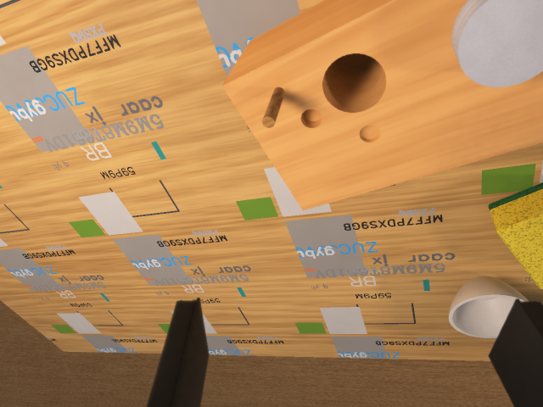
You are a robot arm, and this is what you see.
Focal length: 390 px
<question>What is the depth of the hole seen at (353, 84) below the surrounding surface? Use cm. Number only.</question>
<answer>7</answer>
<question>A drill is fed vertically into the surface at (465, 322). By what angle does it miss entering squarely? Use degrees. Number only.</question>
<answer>68</answer>
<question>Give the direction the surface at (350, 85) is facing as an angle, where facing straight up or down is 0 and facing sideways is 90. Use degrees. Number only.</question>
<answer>90</answer>
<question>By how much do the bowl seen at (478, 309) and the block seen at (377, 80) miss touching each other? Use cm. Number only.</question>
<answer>19</answer>
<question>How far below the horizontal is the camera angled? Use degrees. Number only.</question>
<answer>46</answer>
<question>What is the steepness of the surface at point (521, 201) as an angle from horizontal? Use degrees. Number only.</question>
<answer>87</answer>
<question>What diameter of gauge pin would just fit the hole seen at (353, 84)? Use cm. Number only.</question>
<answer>4</answer>
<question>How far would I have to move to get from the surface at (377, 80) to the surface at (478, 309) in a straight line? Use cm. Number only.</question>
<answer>32</answer>
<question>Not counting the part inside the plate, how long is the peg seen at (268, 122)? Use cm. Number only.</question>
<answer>3</answer>
